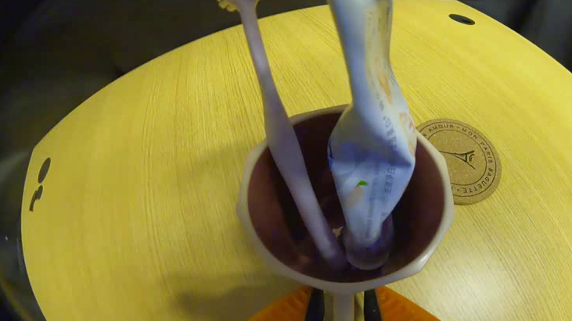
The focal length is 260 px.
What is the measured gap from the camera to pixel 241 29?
1.169 feet

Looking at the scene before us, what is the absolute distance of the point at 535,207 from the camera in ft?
0.447

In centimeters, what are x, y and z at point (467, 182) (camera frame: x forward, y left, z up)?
(16.5, -14.6, -1.8)

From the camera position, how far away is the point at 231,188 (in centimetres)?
20.5

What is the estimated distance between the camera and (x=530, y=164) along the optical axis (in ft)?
0.518

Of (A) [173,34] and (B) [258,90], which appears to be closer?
(B) [258,90]

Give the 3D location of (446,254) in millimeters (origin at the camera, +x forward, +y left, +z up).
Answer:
(141, -112, -77)

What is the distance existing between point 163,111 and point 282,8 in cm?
27.3

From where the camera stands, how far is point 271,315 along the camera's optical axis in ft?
0.323

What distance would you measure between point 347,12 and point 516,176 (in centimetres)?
23.1

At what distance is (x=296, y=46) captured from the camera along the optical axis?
300 mm

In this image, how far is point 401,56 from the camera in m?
0.259

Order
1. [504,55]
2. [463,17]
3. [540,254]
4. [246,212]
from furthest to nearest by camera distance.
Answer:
1. [463,17]
2. [504,55]
3. [540,254]
4. [246,212]

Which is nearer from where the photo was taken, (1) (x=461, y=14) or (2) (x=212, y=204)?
(2) (x=212, y=204)

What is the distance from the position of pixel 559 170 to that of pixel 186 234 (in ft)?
1.227

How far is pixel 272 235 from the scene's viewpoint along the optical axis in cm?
9.0

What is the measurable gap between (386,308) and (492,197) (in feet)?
0.478

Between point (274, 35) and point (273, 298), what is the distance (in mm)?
359

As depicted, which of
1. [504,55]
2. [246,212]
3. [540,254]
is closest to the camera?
[246,212]

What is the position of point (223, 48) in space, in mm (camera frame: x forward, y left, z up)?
(330, 101, 186)

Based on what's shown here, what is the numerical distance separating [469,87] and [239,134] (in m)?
0.258

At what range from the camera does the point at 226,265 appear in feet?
0.561

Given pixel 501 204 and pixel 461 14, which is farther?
pixel 461 14
